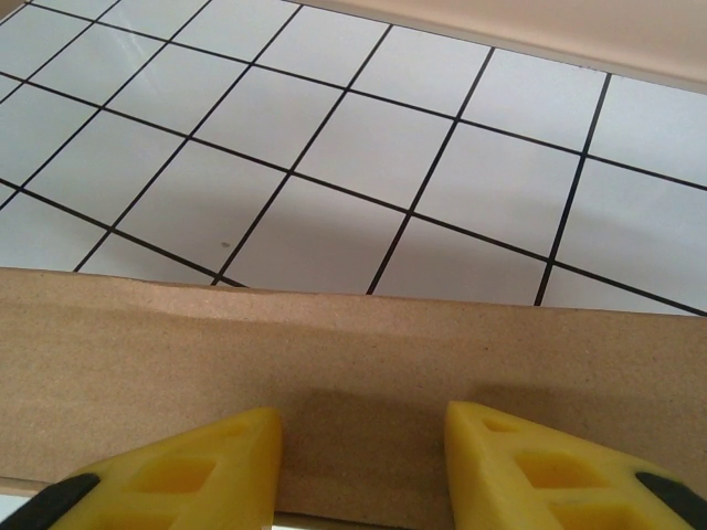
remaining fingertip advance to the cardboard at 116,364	15 millimeters
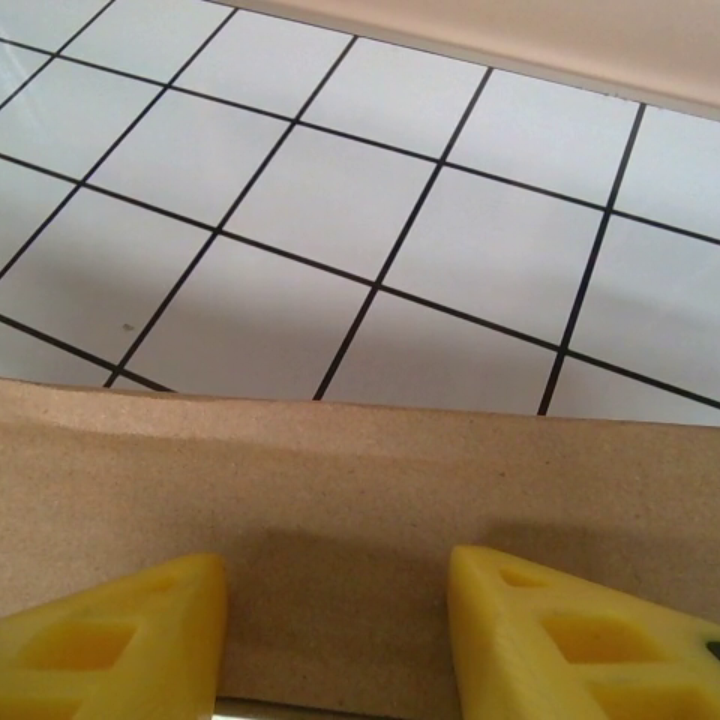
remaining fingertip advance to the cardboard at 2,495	14 millimeters
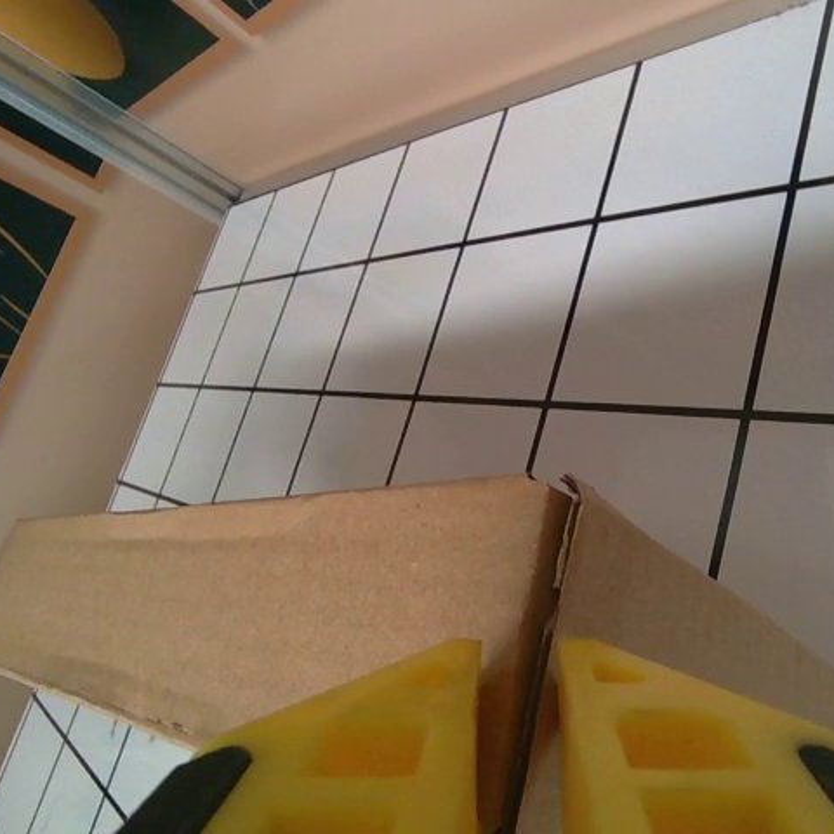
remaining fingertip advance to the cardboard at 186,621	49 millimeters
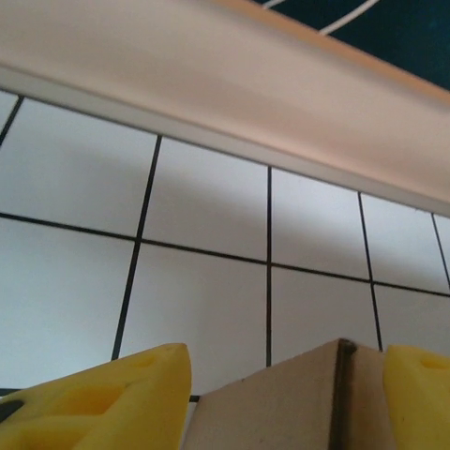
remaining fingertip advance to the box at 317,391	9 millimeters
